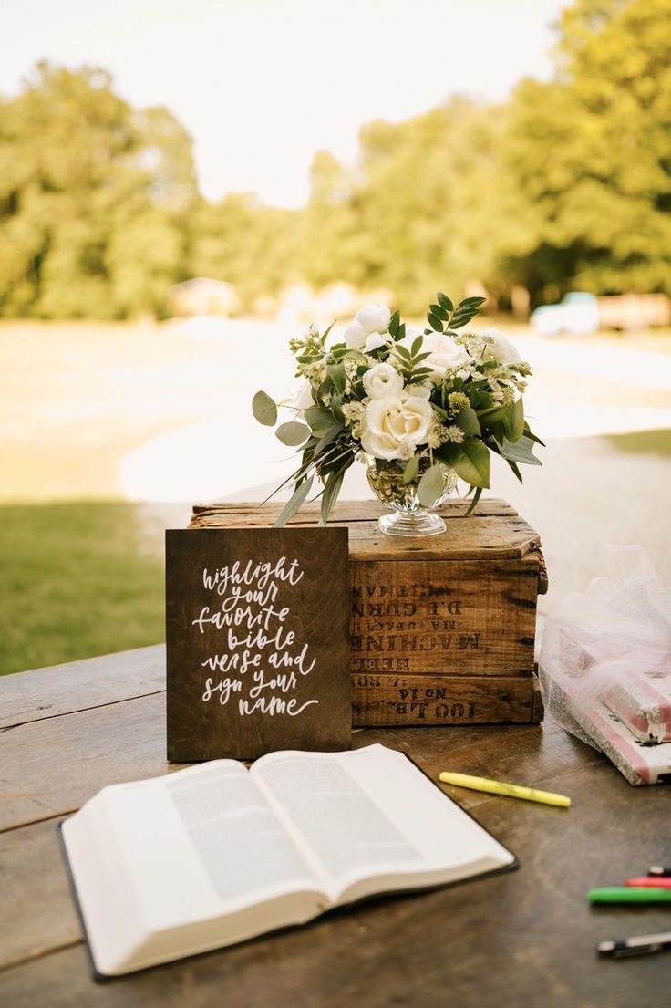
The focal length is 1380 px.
the yellow highlighter maximum length: 13 centimeters
the open book estimated length: 35 centimeters
estimated width of the floral arrangement: 28 centimeters
the yellow highlighter physical width: 1 centimeter
line length the footed glass compote vase at x=406, y=498 to the floral arrangement at x=403, y=402: 13 centimeters
width across the footed glass compote vase at x=406, y=498: 10 centimeters
physical length of the wooden crate: 42 centimeters
